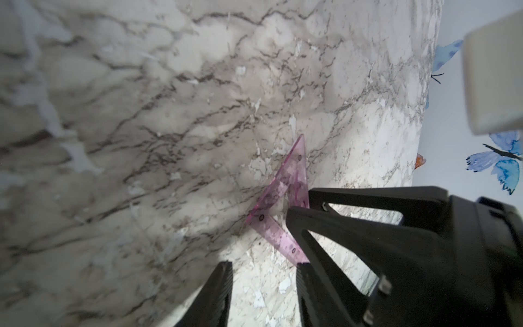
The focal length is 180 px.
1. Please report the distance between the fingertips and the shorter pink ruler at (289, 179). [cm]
The gap is 5.8 centimetres.
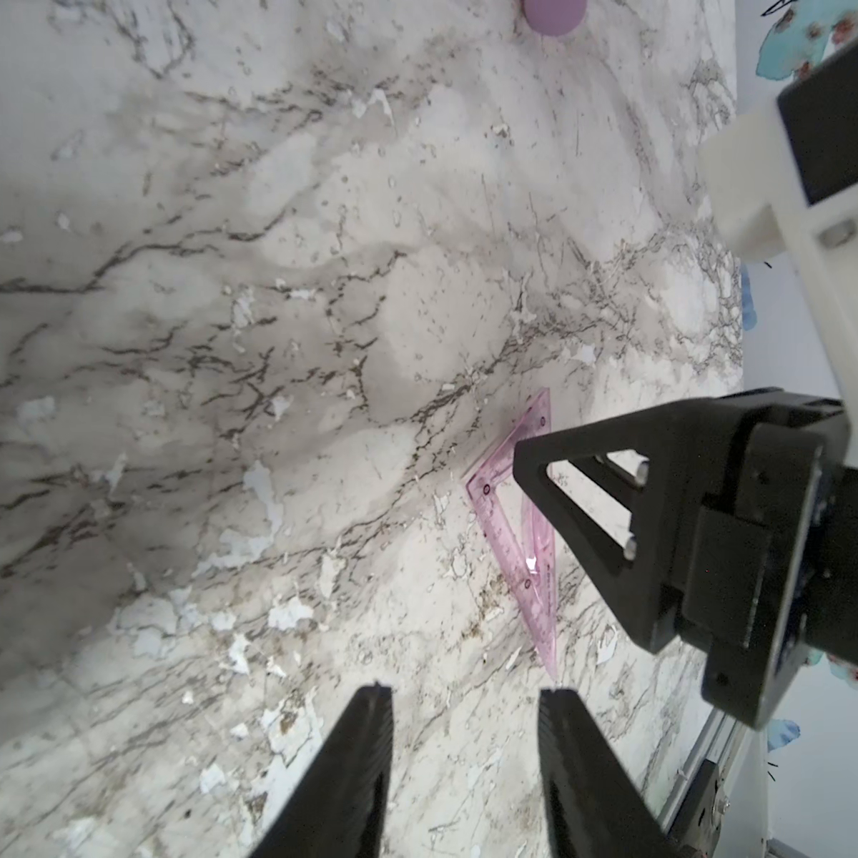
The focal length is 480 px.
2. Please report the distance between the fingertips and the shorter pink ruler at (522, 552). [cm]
The gap is 12.5 centimetres.
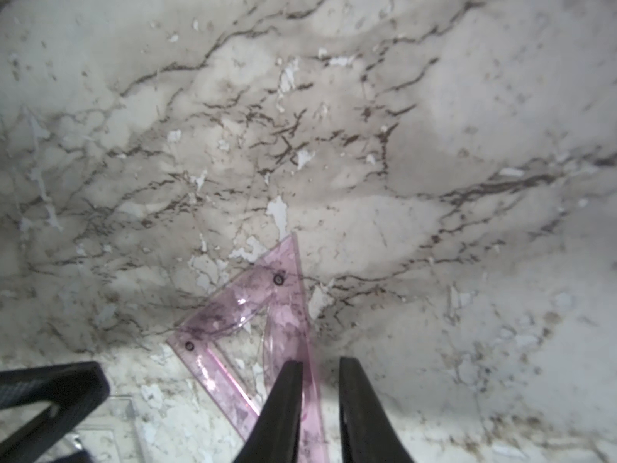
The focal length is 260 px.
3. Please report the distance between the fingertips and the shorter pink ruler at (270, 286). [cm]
The gap is 3.5 centimetres.
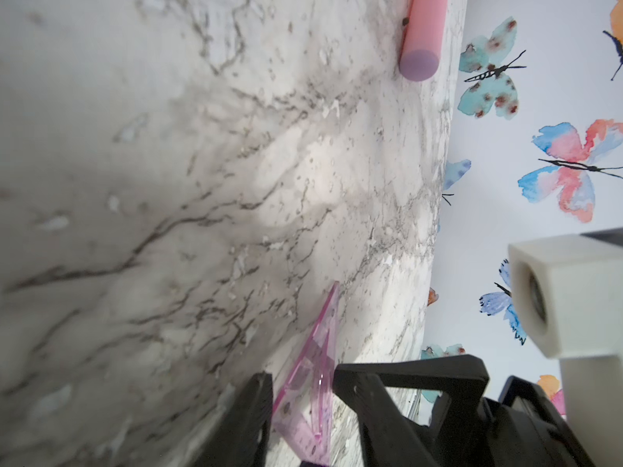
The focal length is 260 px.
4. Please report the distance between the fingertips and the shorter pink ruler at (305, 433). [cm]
The gap is 5.7 centimetres.
